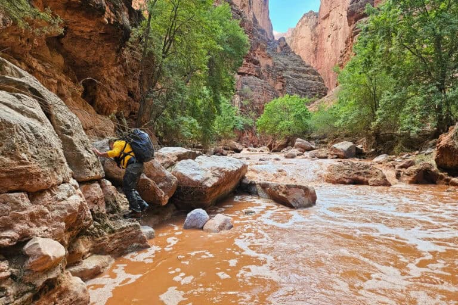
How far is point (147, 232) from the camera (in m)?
4.000
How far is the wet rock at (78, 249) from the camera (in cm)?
265.8
